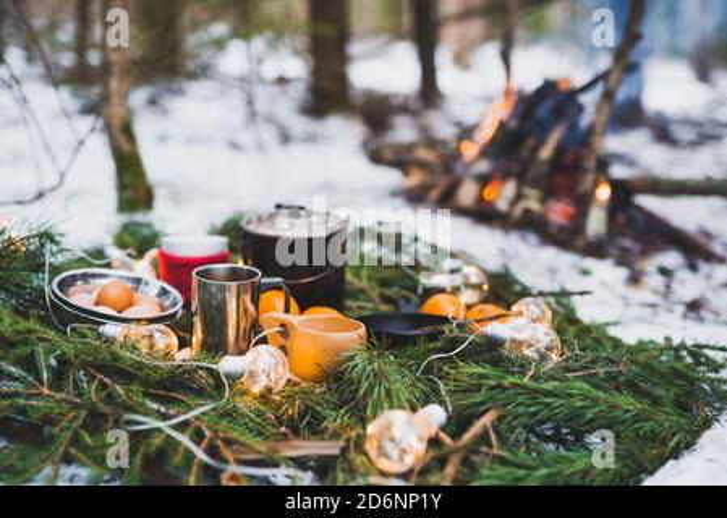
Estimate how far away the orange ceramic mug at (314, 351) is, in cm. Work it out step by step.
Opposite edges: (262, 327), (367, 331)
Real size ≈ 28.5 cm
Apparent size = √((367 − 262)² + (331 − 327)²) = 105 px
Focal length ≈ 710 px
Depth = focal length × real size / apparent size = 710 × 28.5 / 105 = 192.7 cm
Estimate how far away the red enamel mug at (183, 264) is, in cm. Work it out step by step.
Opposite edges: (157, 258), (228, 258)
Real size ≈ 23.9 cm
Apparent size = 228 − 157 = 71 px
Depth = focal length × real size / apparent size = 710 × 23.9 / 71 = 239.0 cm
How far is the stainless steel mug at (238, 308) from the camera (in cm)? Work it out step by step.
Opposite edges: (190, 299), (289, 299)
Real size ≈ 27.6 cm
Apparent size = 289 − 190 = 99 px
Depth = focal length × real size / apparent size = 710 × 27.6 / 99 = 197.9 cm
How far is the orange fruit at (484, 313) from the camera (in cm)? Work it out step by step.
Opposite edges: (469, 324), (507, 310)
Real size ≈ 13.0 cm
Apparent size = √((507 − 469)² + (324 − 310)²) = 40 px
Depth = focal length × real size / apparent size = 710 × 13.0 / 40 = 230.8 cm
